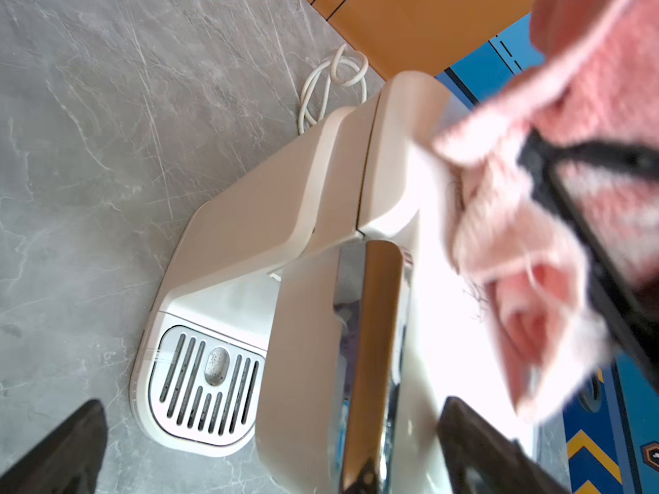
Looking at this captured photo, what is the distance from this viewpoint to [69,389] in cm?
22.0

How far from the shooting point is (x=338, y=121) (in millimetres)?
176

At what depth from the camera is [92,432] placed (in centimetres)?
8.0

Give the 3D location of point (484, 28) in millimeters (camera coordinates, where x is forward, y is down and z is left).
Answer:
(546, -315, -232)

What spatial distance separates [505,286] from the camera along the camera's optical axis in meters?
0.140

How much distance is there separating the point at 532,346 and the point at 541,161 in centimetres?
6.1

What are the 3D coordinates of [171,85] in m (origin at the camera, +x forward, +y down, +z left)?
(0.318, -0.155, 0.163)

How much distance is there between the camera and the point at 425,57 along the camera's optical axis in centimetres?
59.8

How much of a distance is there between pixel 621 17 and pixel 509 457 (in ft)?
0.363

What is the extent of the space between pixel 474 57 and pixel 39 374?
689mm

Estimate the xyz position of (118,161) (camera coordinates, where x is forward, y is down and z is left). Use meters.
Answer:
(0.269, -0.070, 0.185)

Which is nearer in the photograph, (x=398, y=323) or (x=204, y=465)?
(x=398, y=323)

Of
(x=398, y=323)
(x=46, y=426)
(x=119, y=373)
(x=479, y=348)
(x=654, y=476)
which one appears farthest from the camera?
(x=654, y=476)

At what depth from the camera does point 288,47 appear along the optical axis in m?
0.451

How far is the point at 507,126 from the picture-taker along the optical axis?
12.5cm

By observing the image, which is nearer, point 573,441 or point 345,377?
point 345,377

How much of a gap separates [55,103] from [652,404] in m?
1.044

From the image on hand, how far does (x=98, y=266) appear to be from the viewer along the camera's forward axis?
0.803 feet

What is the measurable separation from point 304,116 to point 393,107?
0.318 meters

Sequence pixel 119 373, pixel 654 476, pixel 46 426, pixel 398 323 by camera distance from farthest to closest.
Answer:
1. pixel 654 476
2. pixel 119 373
3. pixel 46 426
4. pixel 398 323

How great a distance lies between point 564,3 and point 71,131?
0.314 metres

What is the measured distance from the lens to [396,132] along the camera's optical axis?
0.462ft

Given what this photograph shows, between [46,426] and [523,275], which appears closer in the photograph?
[523,275]
